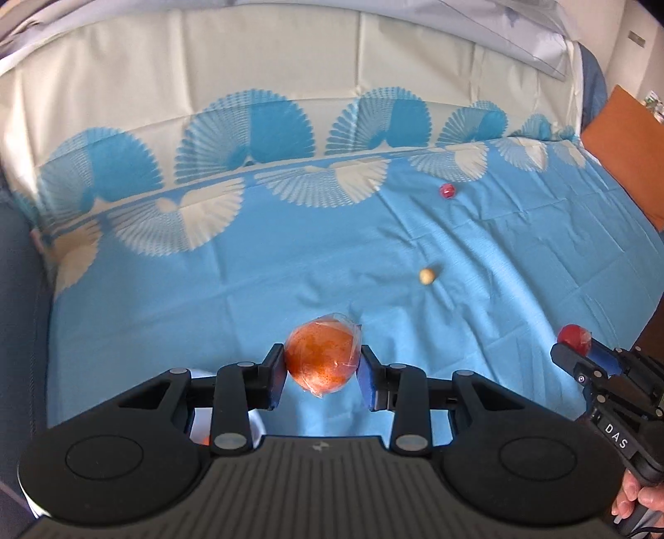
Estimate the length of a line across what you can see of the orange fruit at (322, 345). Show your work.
True size ≈ 3.5 cm
Edge pixels: (313, 320), (338, 389)
Apparent size = √((338 − 313)² + (389 − 320)²) = 73 px
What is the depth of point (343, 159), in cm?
60.6
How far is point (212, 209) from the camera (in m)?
0.518
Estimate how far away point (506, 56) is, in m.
0.539
